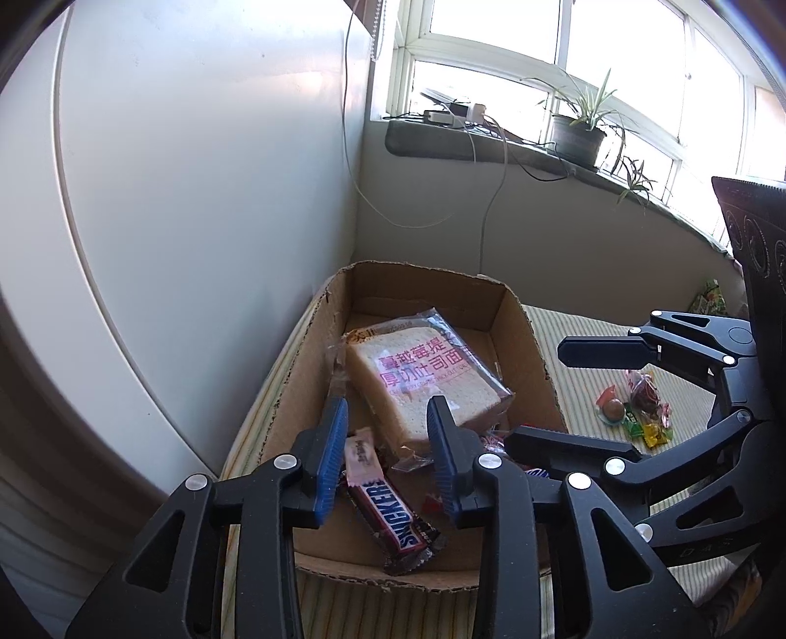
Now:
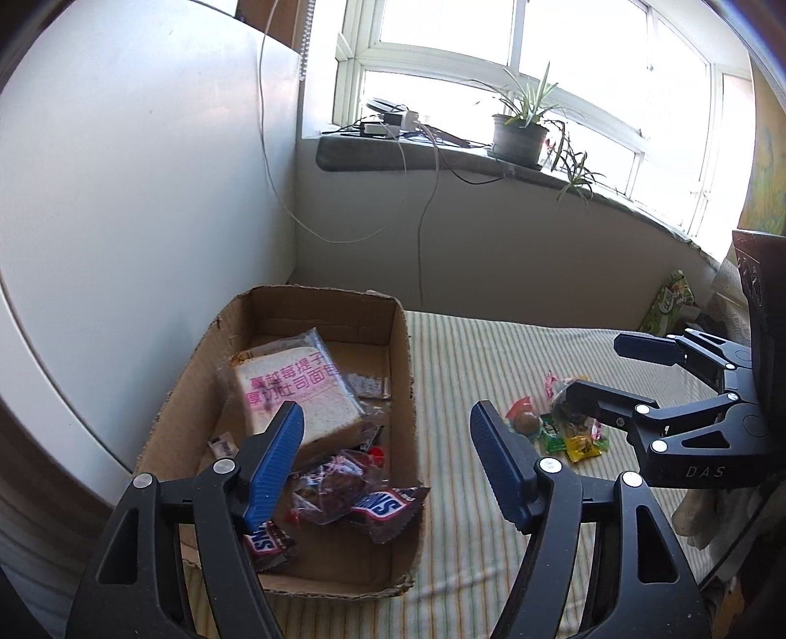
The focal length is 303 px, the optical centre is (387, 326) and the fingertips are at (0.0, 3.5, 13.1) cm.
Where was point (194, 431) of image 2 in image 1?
[307, 418]
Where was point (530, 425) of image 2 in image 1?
[617, 411]
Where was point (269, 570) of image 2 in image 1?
[417, 568]
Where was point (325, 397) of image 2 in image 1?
[462, 379]
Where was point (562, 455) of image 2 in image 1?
[640, 441]
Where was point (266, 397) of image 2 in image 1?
[403, 378]
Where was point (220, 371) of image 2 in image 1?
[329, 350]
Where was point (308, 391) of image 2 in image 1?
[447, 371]
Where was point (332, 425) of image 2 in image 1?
[477, 407]
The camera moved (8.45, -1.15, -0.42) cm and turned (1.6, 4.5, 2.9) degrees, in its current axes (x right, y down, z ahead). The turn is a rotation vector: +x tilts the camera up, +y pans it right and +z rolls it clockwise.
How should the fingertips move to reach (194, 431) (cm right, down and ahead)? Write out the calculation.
In image 1: (307, 418)
Lens distortion: too large to triangulate
Estimated depth ~ 19.1 cm
Right of the camera ~ -15.0 cm
Down from the camera ~ 8.2 cm
Offset = (right, down, depth) - fingertips = (-15.0, 8.2, 19.1) - (0.0, 3.5, 13.1) = (-15.0, 4.7, 6.0) cm
Would the fingertips close on that exact spot? no
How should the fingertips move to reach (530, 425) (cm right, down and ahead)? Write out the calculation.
In image 1: (617, 411)
Lens distortion: too large to triangulate
Estimated depth ~ 25.0 cm
Right of the camera ~ 13.4 cm
Down from the camera ~ 9.2 cm
Offset = (right, down, depth) - fingertips = (13.4, 9.2, 25.0) - (0.0, 3.5, 13.1) = (13.4, 5.7, 11.9) cm
Would the fingertips close on that exact spot? no
